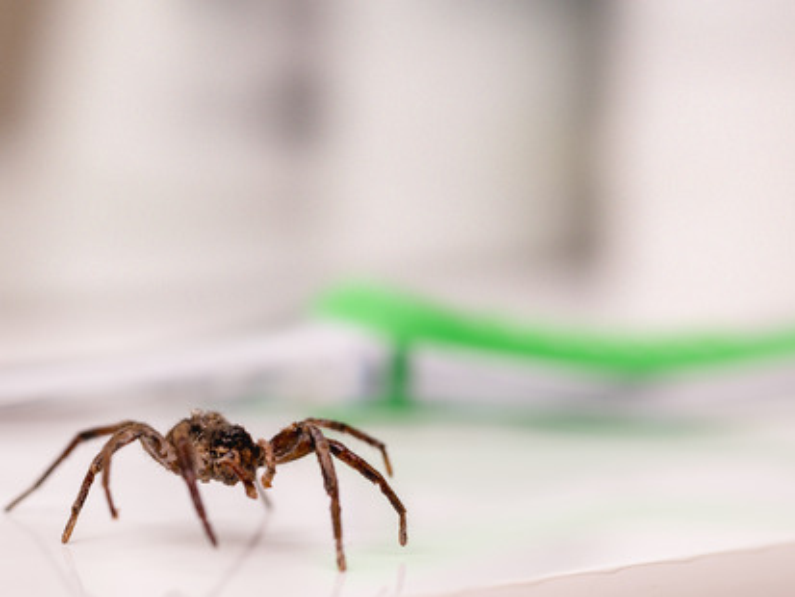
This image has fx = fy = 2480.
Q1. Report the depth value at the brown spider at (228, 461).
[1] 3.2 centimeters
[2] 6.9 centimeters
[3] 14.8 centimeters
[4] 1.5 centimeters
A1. 3

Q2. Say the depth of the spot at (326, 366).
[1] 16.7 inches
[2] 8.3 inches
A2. 2

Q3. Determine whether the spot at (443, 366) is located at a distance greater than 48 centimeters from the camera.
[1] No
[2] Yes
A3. 1

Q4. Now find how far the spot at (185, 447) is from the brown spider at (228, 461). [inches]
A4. 0.1 inches

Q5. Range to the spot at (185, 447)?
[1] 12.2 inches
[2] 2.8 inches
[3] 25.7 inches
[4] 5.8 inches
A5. 4

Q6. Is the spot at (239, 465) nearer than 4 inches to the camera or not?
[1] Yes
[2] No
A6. 2

